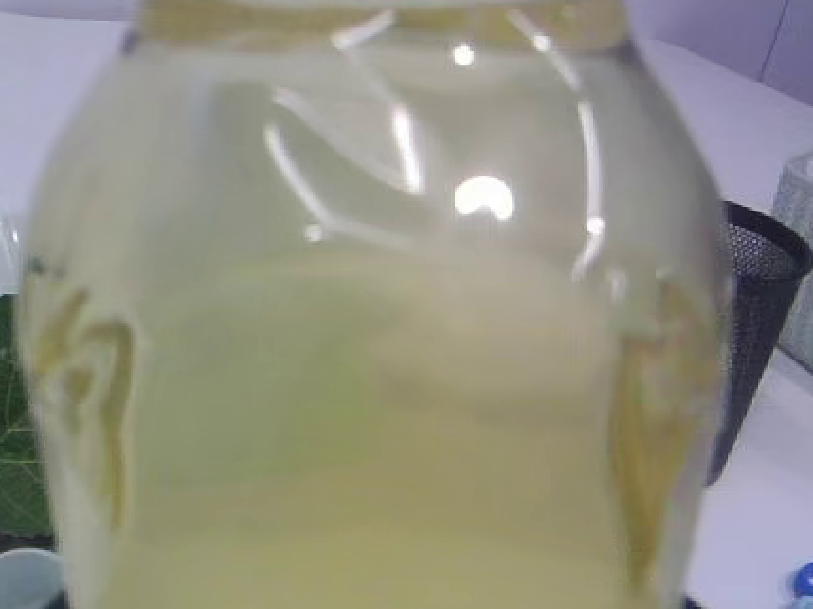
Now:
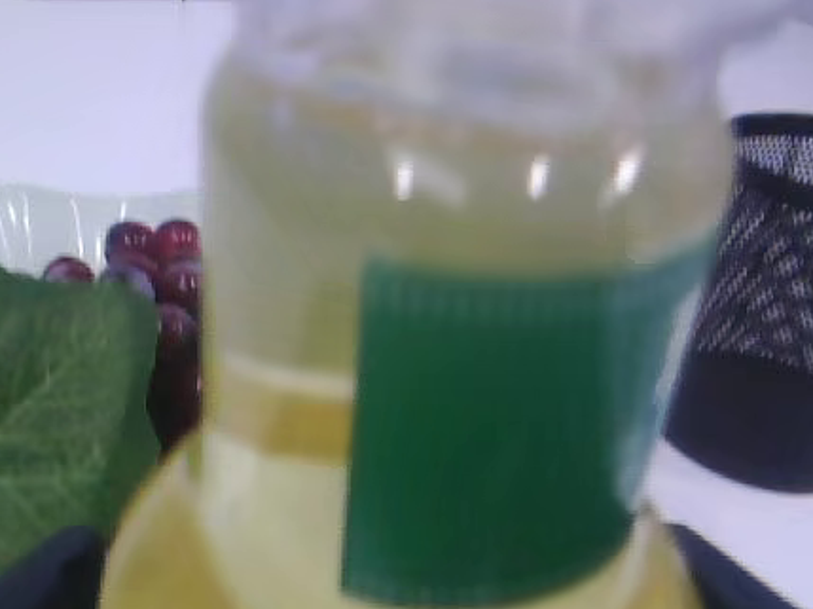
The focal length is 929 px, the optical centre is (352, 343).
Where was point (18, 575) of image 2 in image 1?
on the gripper
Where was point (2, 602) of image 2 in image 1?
on the gripper
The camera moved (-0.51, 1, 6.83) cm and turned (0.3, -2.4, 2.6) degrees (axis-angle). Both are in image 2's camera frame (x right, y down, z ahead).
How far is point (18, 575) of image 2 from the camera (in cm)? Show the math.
Match in image 1: it moves with the camera, so can't triangulate
Depth by eye ≈ 10.2 cm
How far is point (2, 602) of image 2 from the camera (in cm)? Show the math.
Match in image 1: it moves with the camera, so can't triangulate
Depth by eye ≈ 9.6 cm
